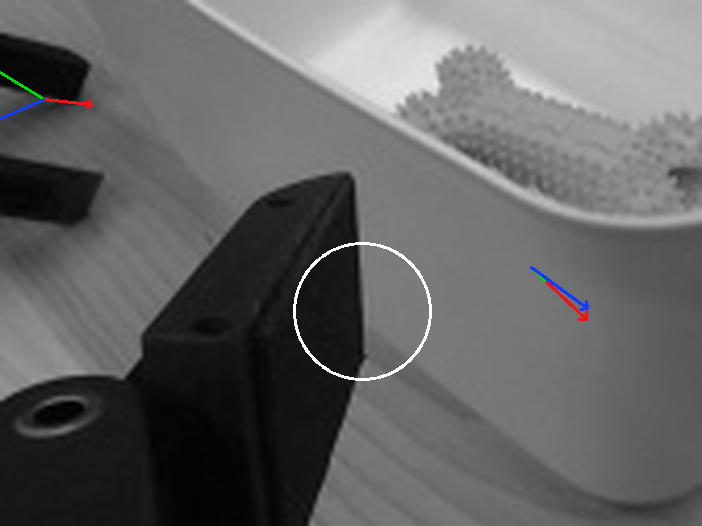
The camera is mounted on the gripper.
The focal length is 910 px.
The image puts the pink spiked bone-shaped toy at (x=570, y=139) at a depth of 300 mm.
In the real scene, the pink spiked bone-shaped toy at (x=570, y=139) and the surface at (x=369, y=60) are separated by 124 mm, point to point.
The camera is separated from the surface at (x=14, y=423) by 73 mm.
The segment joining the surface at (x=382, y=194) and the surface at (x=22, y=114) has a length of 279 mm.
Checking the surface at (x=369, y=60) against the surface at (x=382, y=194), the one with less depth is the surface at (x=382, y=194).
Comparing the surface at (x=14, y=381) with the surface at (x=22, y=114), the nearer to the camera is the surface at (x=14, y=381).
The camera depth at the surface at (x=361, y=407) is 302 mm.
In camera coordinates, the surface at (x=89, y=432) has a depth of 72 mm.
